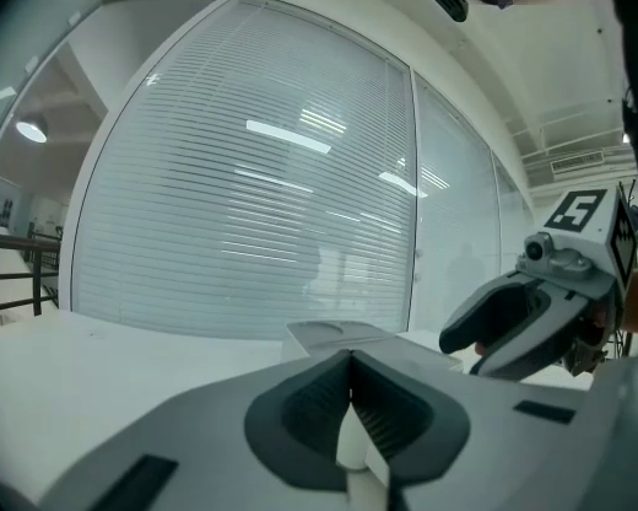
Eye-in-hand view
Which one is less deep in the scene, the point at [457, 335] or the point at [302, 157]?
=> the point at [457, 335]
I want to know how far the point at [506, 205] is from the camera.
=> 111.3 centimeters
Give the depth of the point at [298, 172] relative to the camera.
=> 51.8 centimeters
